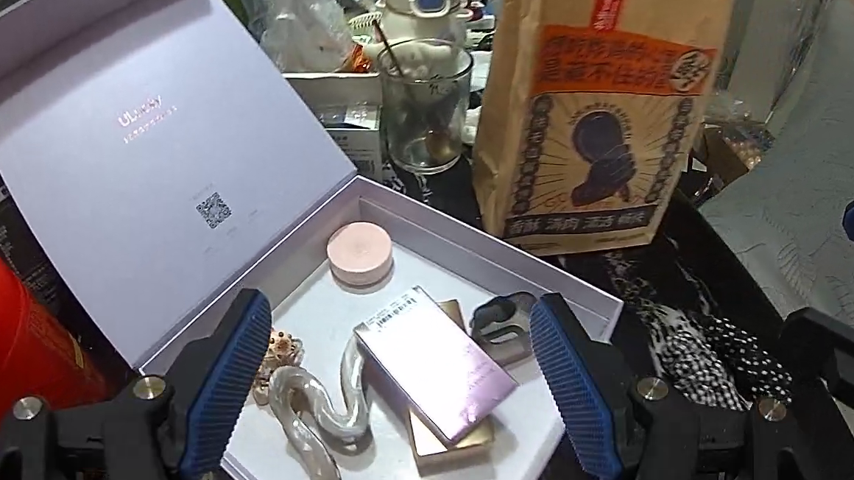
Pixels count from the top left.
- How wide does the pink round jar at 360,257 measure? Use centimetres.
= 5.0
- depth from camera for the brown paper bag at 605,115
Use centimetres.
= 27.4
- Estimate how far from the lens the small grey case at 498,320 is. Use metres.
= 0.274
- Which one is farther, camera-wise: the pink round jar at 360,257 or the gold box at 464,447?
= pink round jar
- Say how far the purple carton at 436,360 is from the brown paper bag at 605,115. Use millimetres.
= 188
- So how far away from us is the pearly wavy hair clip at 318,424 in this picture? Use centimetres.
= 25.2
